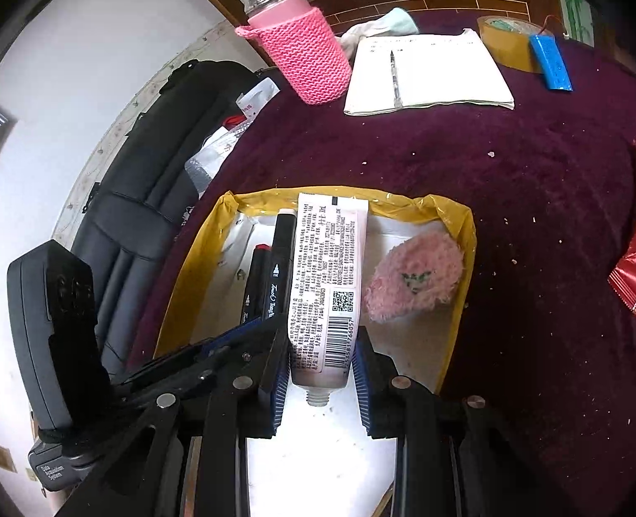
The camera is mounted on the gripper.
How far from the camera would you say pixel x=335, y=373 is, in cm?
10.7 cm

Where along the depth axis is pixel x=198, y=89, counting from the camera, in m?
0.913 m

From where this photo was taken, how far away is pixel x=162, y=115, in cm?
85.3 cm

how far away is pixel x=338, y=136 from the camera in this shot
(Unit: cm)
23.3 cm

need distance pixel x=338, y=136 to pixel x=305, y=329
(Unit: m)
0.197 m

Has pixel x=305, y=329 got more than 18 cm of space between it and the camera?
No

